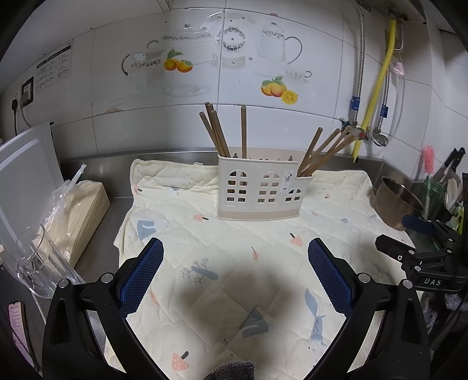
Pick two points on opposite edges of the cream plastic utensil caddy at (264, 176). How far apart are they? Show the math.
Real size ≈ 15.5 cm
Edge pixels: (264, 220), (265, 148)
Apparent size = √((265 − 264)² + (220 − 148)²) = 72 px
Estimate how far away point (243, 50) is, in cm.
31.8
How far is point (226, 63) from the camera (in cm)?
33.1
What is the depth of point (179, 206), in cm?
39.3
